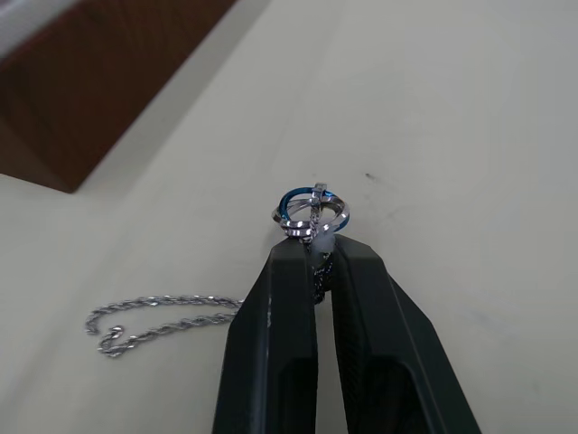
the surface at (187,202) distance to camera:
0.133 m
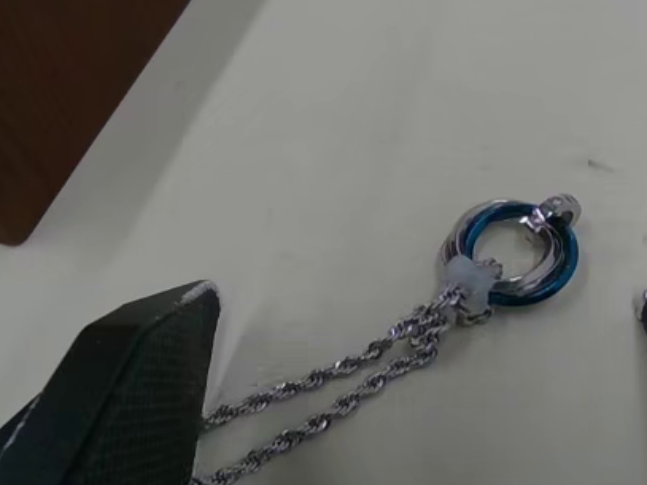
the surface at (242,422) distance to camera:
0.102 m
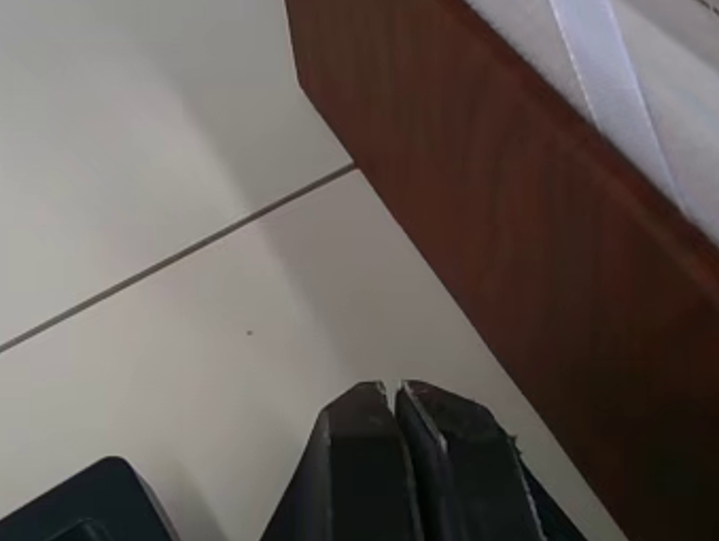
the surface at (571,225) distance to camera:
0.094 m
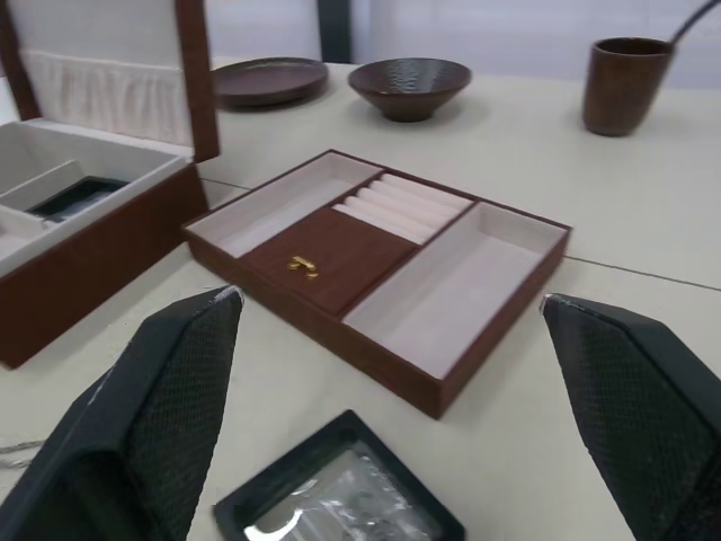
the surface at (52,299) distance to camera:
0.254 m
